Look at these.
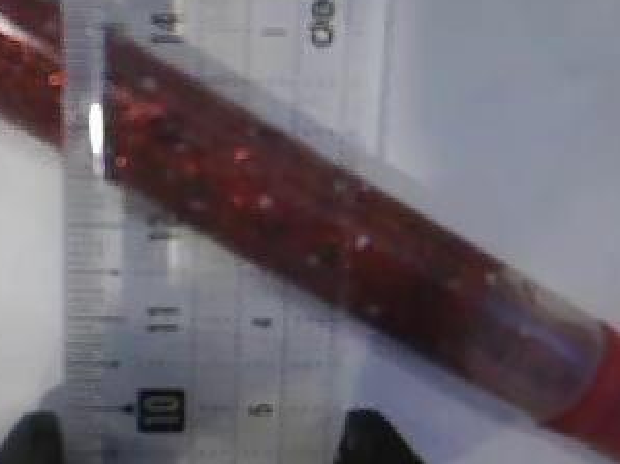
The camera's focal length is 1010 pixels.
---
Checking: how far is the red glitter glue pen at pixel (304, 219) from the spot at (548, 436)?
~4.7cm.
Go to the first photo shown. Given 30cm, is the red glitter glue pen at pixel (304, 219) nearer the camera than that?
Yes.
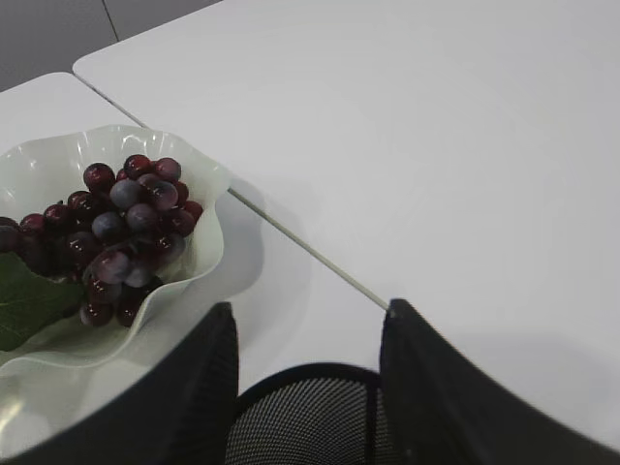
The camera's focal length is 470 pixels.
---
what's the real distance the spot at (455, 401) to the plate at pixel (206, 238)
~24.8cm.
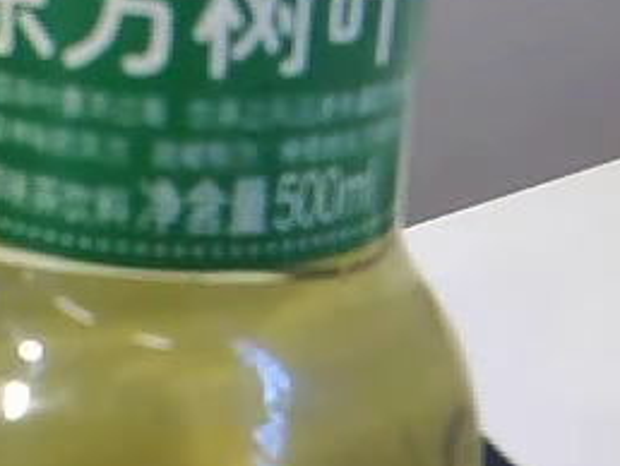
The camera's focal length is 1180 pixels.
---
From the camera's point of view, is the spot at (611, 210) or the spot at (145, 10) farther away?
The spot at (611, 210).
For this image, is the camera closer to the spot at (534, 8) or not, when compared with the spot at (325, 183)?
No.
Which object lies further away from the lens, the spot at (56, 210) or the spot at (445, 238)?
The spot at (445, 238).
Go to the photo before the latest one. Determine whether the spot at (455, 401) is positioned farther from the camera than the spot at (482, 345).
No.
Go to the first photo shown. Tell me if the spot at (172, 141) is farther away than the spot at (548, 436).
No.
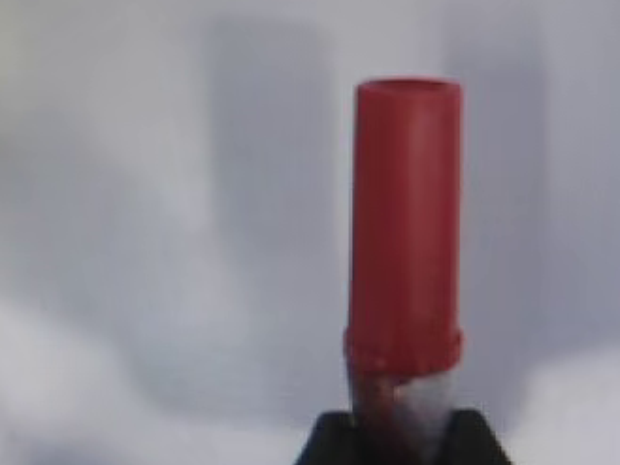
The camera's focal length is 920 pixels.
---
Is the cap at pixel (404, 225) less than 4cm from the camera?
No.
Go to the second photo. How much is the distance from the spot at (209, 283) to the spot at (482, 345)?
~18.3cm.
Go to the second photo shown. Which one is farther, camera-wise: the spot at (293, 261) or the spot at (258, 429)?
The spot at (293, 261).
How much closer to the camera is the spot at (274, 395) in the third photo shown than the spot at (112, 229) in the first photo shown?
2.0cm.
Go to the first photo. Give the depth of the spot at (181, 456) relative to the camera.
~10.9cm.
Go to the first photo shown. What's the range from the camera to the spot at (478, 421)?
~12.9cm.
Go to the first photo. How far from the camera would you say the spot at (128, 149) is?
~10.3cm.
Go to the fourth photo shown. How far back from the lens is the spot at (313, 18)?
~12.7cm.
